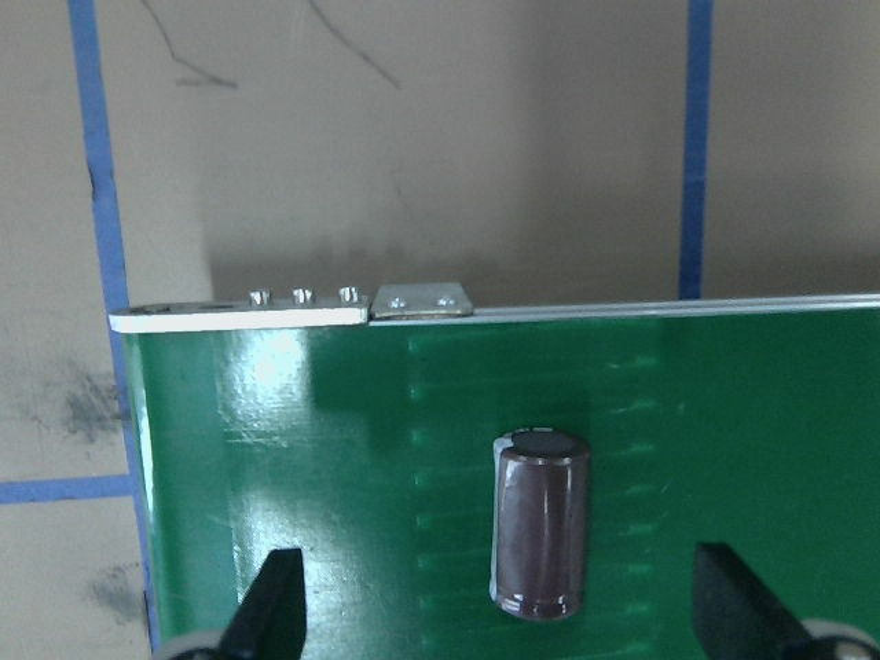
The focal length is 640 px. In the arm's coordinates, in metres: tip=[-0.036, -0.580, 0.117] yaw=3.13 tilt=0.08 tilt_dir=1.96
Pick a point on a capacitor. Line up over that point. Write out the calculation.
Capacitor: pixel (542, 464)
Where the gripper would land: (476, 479)
Offset right in the image ≈ 0.020 m
Offset up in the image ≈ 0.010 m
Image right, in the arm's axes = (cos(yaw), sin(yaw)) = (cos(3.13), sin(3.13)) = (-1.000, 0.012)
Image up, in the arm's axes = (-sin(yaw), cos(yaw)) = (-0.012, -1.000)
Move = offset right × image right + offset up × image up = 0.020 × (-1.000, 0.012) + 0.010 × (-0.012, -1.000) = (-0.020, -0.010) m
Goal = tip + move = (-0.036, -0.580) + (-0.020, -0.010) = (-0.056, -0.590) m
Length of the move = √((-0.020)² + (-0.010)²) = 0.022 m
Lined up already (within 0.02 m)? 0.022 ≥ 0.02, so no
